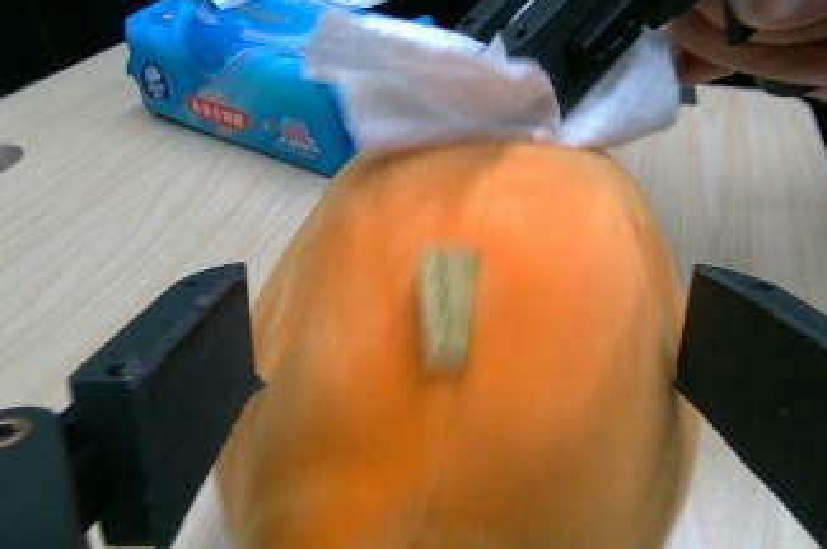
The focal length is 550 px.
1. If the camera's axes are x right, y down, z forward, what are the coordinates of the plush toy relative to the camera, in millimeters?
(9, 29, 94)
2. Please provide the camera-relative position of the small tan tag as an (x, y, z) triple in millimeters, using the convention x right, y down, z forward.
(6, 1, 99)
